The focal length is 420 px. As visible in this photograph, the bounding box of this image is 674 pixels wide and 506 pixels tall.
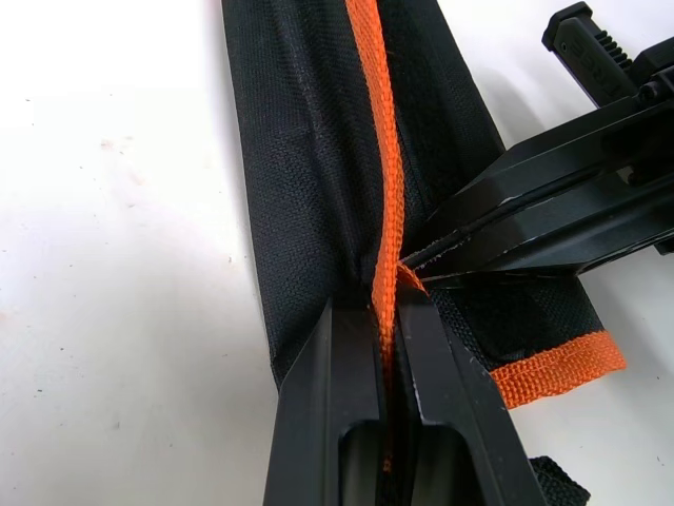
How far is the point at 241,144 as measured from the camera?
0.122 meters

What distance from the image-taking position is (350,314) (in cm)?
7.4

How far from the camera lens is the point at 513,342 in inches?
3.89

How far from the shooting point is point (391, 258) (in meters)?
0.077

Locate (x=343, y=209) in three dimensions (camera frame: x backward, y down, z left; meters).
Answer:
(-0.110, -0.011, -0.002)

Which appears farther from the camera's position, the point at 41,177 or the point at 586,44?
the point at 586,44

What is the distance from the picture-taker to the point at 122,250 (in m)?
0.107

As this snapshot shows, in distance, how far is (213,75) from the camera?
0.135 meters

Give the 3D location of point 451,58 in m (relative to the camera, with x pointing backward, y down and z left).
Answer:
(-0.135, -0.063, -0.038)

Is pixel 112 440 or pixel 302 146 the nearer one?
pixel 112 440

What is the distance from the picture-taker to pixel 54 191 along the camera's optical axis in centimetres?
10.9

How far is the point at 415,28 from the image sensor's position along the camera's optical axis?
0.445ft

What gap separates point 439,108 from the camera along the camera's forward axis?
0.127 m

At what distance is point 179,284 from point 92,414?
0.035m

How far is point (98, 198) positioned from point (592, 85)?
156 millimetres

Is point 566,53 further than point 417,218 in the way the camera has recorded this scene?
Yes

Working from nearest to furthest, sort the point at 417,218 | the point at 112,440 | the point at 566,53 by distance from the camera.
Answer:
the point at 112,440, the point at 417,218, the point at 566,53

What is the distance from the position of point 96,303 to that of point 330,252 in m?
0.059

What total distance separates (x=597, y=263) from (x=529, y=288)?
0.016 metres

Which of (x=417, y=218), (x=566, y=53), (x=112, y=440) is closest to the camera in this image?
(x=112, y=440)

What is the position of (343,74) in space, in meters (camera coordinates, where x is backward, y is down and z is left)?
(-0.117, -0.050, -0.002)

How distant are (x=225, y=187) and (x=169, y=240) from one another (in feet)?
0.073

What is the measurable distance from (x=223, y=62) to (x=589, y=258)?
123mm
